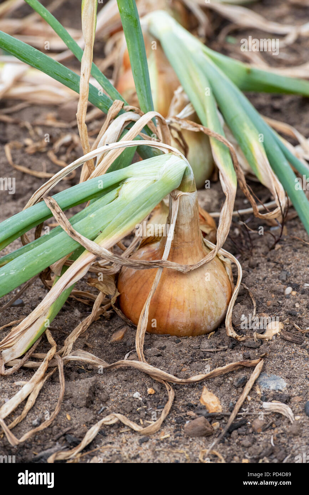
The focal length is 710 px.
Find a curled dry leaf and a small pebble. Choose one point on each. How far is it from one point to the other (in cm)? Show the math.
Curled dry leaf: pixel (279, 409), depth ≈ 46.7 cm
Small pebble: pixel (198, 427), depth ≈ 45.6 cm
Gap in the image plane ≈ 5.5 cm
Depth gap = 46.7 - 45.6 = 1.1 cm
Total distance = √(gap in the image plane² + depth gap²) = √(5.5² + 1.1²) = 5.6 cm
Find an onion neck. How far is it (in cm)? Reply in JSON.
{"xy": [186, 227], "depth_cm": 50.5}
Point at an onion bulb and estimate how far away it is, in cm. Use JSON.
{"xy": [175, 286], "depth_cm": 50.7}
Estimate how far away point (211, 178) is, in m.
0.708
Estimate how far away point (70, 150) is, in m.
0.751
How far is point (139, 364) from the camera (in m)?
0.482
